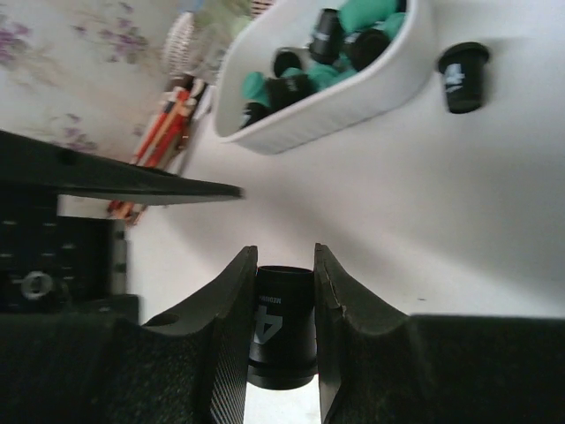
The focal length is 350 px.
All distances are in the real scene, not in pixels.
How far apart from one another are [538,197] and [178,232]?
429 mm

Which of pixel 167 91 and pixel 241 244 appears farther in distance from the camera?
pixel 167 91

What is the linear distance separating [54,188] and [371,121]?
256 millimetres

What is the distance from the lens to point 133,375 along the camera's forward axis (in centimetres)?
3.6

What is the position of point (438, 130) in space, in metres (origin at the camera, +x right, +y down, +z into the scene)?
(0.119, -0.065, 0.268)

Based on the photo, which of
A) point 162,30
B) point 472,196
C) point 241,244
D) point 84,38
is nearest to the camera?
point 472,196

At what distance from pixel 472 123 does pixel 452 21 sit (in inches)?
4.08

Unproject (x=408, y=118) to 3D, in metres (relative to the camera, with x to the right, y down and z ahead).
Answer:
(0.103, -0.080, 0.290)

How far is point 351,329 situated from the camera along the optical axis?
0.060 metres

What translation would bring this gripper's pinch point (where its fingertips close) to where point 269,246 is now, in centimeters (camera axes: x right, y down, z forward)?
(-1.0, 1.5, 21.1)

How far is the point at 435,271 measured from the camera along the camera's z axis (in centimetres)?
23.7

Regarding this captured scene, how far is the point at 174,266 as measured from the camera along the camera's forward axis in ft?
1.582

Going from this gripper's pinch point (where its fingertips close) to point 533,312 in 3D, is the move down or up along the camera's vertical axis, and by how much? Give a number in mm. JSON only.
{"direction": "down", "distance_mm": 37}

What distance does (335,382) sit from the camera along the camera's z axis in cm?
7.3

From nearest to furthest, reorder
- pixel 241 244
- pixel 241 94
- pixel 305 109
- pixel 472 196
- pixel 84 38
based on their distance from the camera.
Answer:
pixel 472 196 < pixel 305 109 < pixel 241 244 < pixel 241 94 < pixel 84 38

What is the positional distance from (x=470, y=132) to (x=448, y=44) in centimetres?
9.0

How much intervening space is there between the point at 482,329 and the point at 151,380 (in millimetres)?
36

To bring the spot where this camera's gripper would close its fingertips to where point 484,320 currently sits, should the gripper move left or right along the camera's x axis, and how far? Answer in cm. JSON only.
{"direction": "right", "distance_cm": 2.5}

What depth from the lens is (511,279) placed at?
8.05 inches

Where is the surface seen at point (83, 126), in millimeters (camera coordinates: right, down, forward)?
(-398, -173, 677)

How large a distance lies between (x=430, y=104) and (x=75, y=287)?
27.8 centimetres

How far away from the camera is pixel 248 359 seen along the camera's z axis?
0.369 feet

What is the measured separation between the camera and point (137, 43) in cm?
68.7

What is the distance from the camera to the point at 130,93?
707mm

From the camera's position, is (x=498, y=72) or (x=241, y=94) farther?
(x=241, y=94)

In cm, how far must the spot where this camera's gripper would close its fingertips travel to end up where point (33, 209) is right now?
11.0

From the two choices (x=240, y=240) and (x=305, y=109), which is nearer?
(x=305, y=109)
